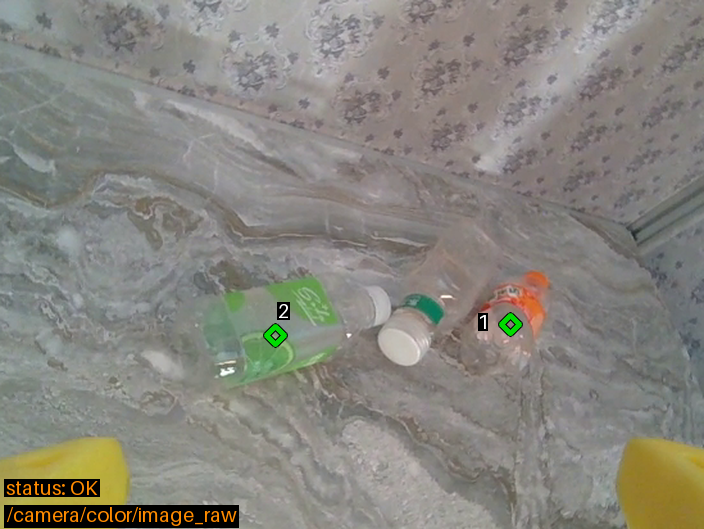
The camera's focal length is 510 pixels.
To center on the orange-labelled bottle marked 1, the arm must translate right.
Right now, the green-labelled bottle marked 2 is 23.4 centimetres from the gripper tips.
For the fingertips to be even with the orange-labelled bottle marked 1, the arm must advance 30.4 centimetres.
